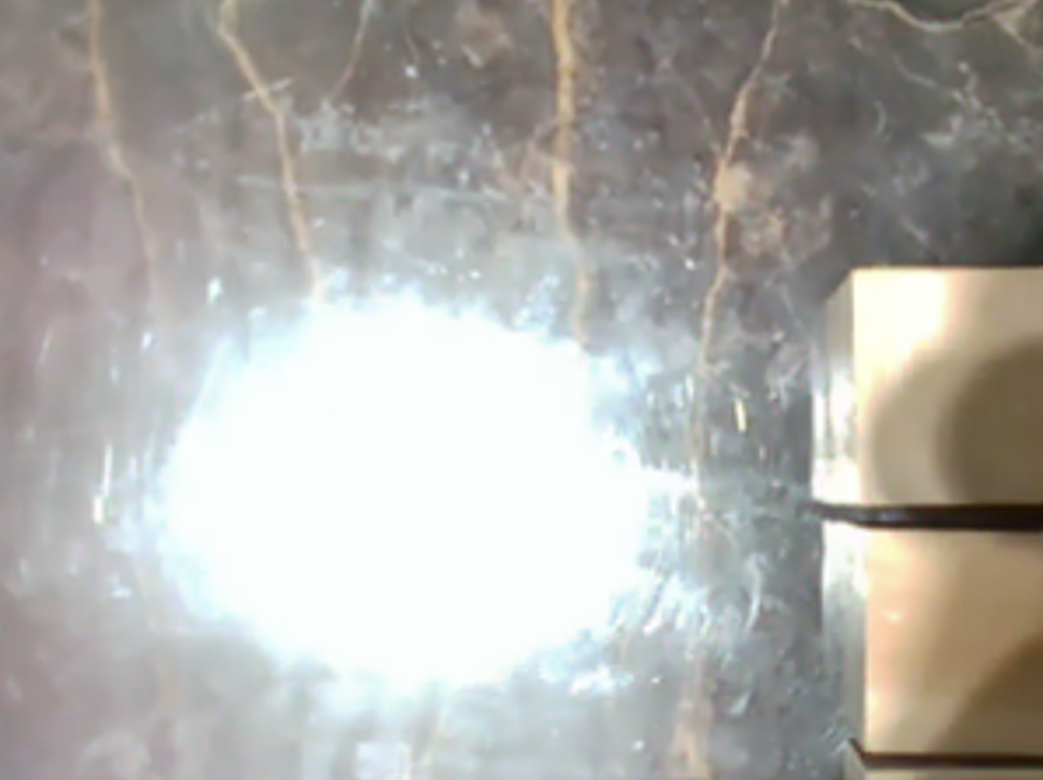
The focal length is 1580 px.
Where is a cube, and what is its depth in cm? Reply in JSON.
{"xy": [950, 341], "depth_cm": 20.2}
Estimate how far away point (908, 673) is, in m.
0.204
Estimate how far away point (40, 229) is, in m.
0.231
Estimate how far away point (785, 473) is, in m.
0.234
